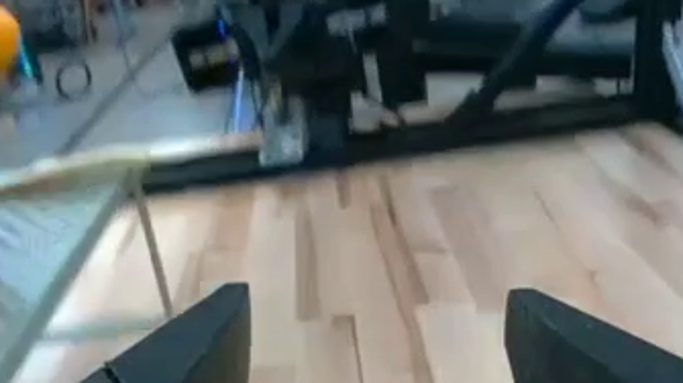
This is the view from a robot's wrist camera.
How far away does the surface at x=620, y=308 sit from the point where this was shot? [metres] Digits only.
0.446
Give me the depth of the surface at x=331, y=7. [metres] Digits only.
0.543
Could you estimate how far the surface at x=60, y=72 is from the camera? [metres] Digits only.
4.226
